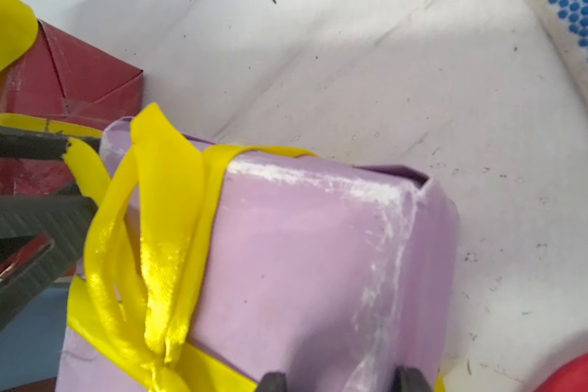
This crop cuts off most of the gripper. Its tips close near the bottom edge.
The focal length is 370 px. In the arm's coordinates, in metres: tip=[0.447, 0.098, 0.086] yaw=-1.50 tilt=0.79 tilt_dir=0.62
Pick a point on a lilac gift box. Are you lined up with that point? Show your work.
Lilac gift box: pixel (303, 258)
Spot straight below the gripper: (340, 391)
Gap right in the image ≈ -0.008 m
Gap up in the image ≈ 0.032 m
Image right, in the arm's axes = (cos(yaw), sin(yaw)) = (cos(-1.50), sin(-1.50)) = (0.071, -0.997)
Image up, in the arm's axes = (-sin(yaw), cos(yaw)) = (0.997, 0.071)
Move = gap right · image right + gap up · image up = -0.008 · (0.071, -0.997) + 0.032 · (0.997, 0.071) = (0.031, 0.010) m
Target = tip + move = (0.447, 0.098) + (0.031, 0.010) = (0.478, 0.108) m
Length of the move = √(0.031² + 0.010²) = 0.033 m
Lined up (within 0.02 m)? 0.033 ≥ 0.02, so no
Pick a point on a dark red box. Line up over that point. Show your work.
Dark red box: pixel (74, 87)
Spot straight below the gripper: (340, 391)
Gap right in the image ≈ -0.189 m
Gap up in the image ≈ 0.124 m
Image right, in the arm's axes = (cos(yaw), sin(yaw)) = (cos(-1.50), sin(-1.50)) = (0.071, -0.997)
Image up, in the arm's axes = (-sin(yaw), cos(yaw)) = (0.997, 0.071)
Move = gap right · image right + gap up · image up = -0.189 · (0.071, -0.997) + 0.124 · (0.997, 0.071) = (0.110, 0.197) m
Target = tip + move = (0.447, 0.098) + (0.110, 0.197) = (0.557, 0.295) m
Length of the move = √(0.110² + 0.197²) = 0.226 m
Lined up to begin with (within 0.02 m)? 0.226 ≥ 0.02, so no
